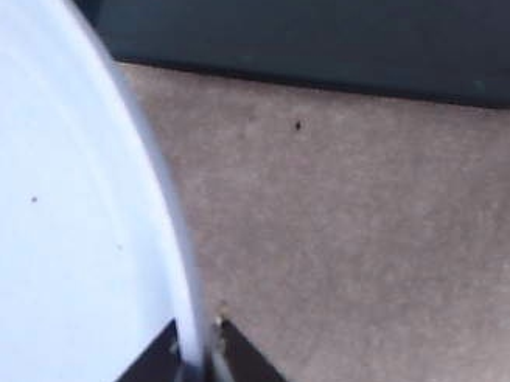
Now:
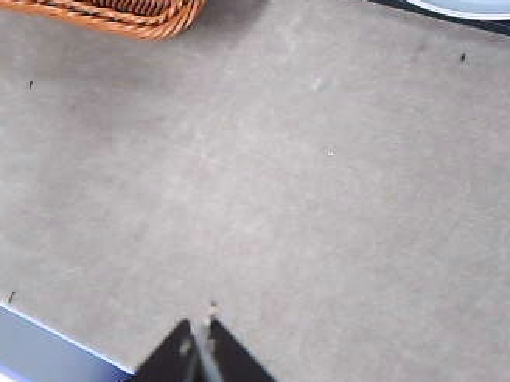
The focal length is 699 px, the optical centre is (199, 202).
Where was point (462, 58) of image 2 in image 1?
[297, 126]
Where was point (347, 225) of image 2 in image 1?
hidden
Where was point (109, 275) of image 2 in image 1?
out of view
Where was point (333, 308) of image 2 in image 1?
out of view
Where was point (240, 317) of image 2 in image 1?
out of view
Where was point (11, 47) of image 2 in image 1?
out of view
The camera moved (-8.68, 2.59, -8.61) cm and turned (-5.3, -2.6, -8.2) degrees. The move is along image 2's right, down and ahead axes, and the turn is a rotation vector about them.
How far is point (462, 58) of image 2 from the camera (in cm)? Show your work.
Same point in image 1: (297, 126)
Lens distortion: small
Corrected for the turn = (297, 126) rotated by (5.3, 2.6, 8.2) degrees = (346, 77)
Parallax in x = 346 - 462 = -116 px
Pixels from centre = 346 - 199 = 147 px
Depth = (focal length * move right - pixels from centre * move ahead) / parallax = (699 * (-8.68) - 147 * (-8.61)) / (-116) = (-6067.32 - (-1265.67)) / (-116) = -4801.65 / (-116) = 41.4 cm
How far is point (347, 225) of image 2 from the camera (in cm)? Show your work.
Same point in image 1: hidden, so can't triangulate
Estimated depth ~ 41.6 cm
